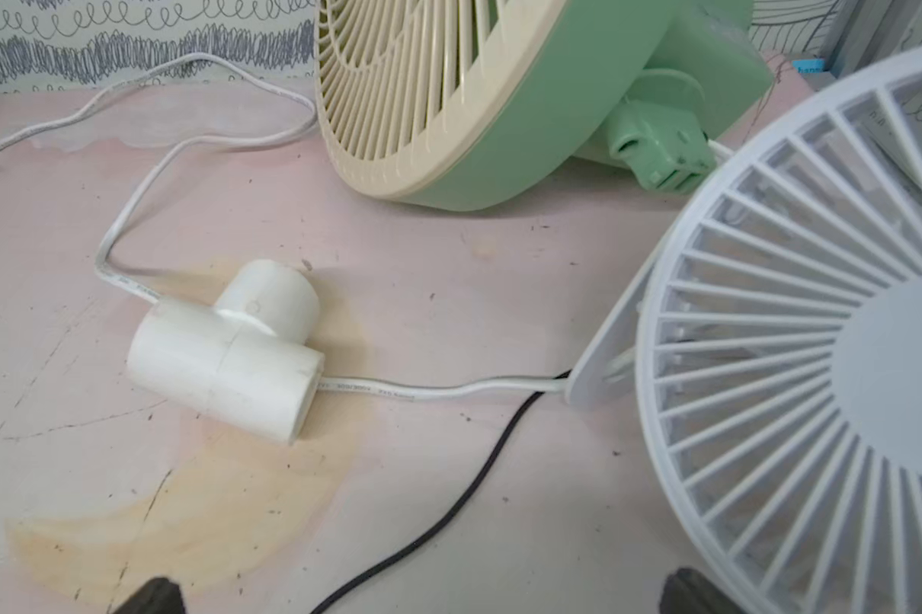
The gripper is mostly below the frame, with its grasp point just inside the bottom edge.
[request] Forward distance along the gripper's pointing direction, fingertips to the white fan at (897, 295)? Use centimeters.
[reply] Close to 3.3 cm.
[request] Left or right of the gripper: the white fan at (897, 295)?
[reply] It's right for the white fan at (897, 295).
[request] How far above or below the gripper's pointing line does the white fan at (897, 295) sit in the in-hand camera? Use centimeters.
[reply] That's 4.4 cm up, gripper frame.
